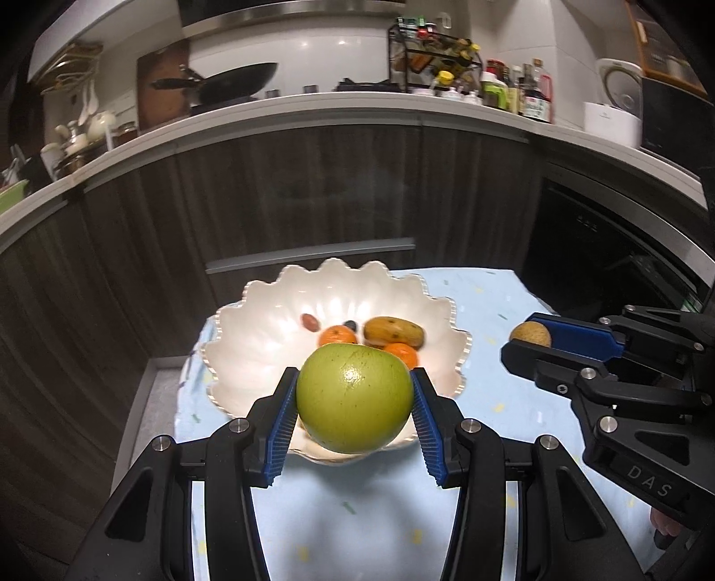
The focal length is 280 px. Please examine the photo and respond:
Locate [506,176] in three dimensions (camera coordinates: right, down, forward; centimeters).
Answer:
(44.1, -37.1, 64.4)

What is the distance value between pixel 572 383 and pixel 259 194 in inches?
26.12

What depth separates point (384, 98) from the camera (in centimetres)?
47.4

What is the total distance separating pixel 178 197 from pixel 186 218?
6.0 centimetres

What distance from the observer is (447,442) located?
72 millimetres

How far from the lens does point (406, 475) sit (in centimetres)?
21.8

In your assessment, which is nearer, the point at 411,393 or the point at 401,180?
the point at 411,393

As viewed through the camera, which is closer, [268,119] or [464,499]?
[464,499]

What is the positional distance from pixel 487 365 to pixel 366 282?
7.92 inches

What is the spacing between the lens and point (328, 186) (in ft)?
1.989

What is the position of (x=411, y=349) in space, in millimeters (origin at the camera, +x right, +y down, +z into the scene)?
(63, 49, 295)

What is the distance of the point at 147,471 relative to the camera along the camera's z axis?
1.94 inches

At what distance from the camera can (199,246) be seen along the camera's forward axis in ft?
2.069

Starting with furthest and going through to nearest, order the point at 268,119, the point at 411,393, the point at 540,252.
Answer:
the point at 540,252 > the point at 268,119 > the point at 411,393

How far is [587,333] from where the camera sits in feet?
0.323

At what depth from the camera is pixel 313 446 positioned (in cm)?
22.1

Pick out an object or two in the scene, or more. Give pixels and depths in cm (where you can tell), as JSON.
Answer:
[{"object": "green apple", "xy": [354, 397], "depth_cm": 8.8}, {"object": "dark appliance", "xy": [626, 264]}, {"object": "white scalloped bowl", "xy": [250, 331], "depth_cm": 32.8}]

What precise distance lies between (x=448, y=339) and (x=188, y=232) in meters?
0.655
